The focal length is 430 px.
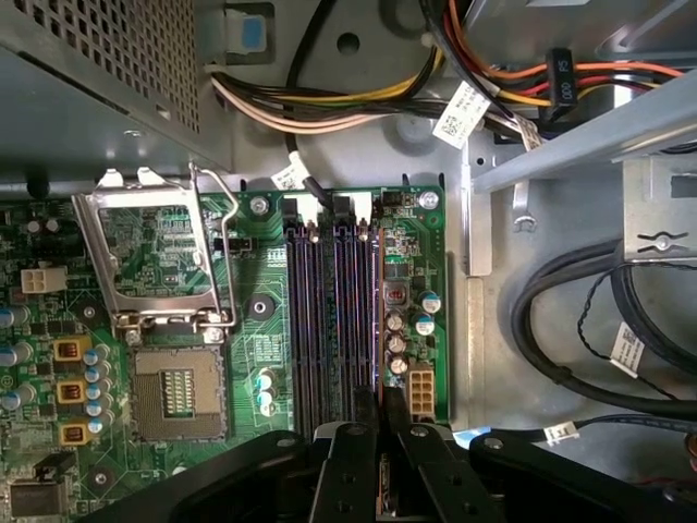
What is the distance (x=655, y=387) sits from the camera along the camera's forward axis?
18.9 cm

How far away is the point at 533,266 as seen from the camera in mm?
199

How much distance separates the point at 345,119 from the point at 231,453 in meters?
0.142

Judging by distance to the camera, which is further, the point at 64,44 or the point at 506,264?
the point at 506,264

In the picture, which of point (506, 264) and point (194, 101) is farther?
point (506, 264)

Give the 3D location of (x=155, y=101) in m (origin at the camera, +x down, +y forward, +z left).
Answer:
(-0.045, 0.118, 0.054)

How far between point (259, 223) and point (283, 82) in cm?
6.4

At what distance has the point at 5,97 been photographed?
0.086 metres

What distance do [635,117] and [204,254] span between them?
14.3 centimetres

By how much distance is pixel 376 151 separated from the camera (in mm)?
193

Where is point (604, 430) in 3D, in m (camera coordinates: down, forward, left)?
(0.077, 0.201, -0.120)

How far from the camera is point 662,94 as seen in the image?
2.79 inches

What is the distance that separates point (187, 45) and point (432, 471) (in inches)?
5.87

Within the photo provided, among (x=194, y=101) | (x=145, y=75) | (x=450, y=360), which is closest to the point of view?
(x=145, y=75)

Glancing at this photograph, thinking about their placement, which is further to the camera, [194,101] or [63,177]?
[63,177]

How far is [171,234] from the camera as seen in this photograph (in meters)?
0.184

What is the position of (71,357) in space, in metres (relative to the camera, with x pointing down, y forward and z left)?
(0.038, 0.180, 0.117)

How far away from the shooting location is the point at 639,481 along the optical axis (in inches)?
7.96

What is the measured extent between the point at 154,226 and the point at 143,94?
0.275ft

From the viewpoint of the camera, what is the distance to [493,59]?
16.6 cm

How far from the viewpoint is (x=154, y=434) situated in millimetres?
188

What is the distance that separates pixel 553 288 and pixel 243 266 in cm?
14.3

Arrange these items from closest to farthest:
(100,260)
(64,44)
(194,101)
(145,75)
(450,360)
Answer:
1. (64,44)
2. (145,75)
3. (194,101)
4. (100,260)
5. (450,360)
